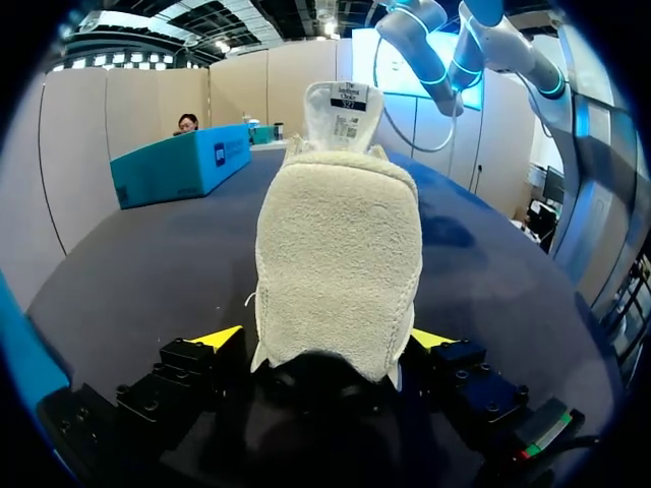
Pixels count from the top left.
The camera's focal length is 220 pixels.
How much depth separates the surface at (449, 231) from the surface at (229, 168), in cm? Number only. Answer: 22.4
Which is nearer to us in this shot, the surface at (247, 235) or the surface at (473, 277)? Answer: surface at (473, 277)
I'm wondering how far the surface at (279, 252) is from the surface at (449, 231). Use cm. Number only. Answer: 29.3
